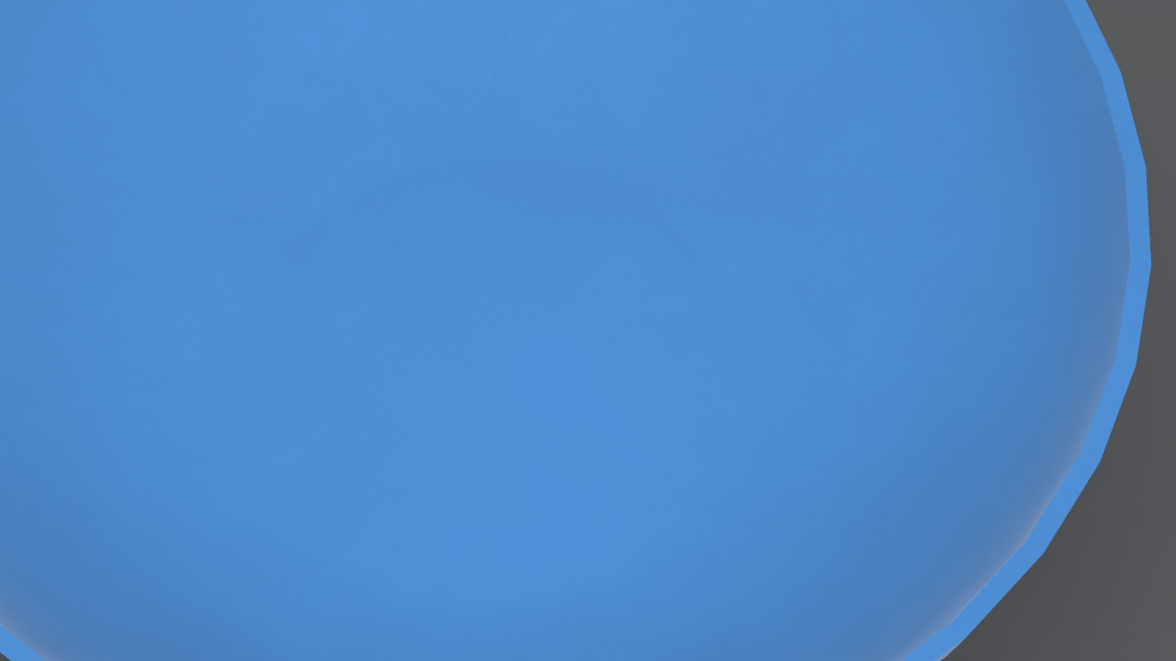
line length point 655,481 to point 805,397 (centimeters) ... 2.6
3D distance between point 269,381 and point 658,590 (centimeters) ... 6.8
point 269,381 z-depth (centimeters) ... 78.8
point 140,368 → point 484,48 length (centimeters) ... 7.6
